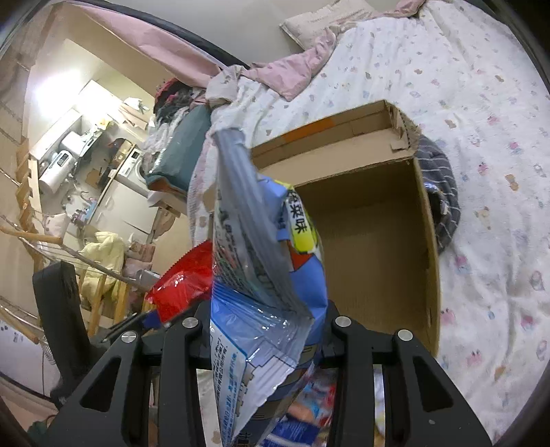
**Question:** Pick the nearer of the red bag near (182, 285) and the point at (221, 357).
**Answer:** point at (221, 357)

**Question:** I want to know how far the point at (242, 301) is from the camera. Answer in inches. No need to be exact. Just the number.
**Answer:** 3

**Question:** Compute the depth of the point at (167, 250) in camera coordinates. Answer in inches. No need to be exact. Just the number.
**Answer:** 76

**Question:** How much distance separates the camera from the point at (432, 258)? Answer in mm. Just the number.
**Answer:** 141

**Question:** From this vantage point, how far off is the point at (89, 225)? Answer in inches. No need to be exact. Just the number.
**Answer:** 69

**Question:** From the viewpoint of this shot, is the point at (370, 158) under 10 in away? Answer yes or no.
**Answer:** yes

